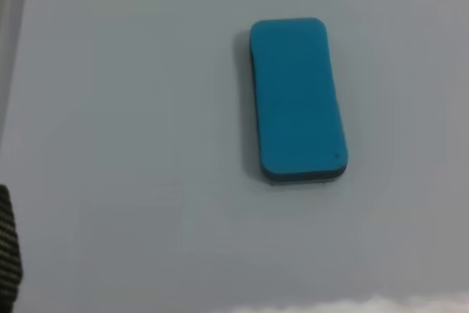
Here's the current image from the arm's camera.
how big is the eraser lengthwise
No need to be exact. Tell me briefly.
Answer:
The object referred to as the eraser is roughly 0.10 metres long.
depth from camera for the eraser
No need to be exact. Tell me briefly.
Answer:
The eraser appears at a camera distance of 0.39 metres.
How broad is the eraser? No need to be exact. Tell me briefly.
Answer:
Edge to edge, the eraser spans 0.05 metres.
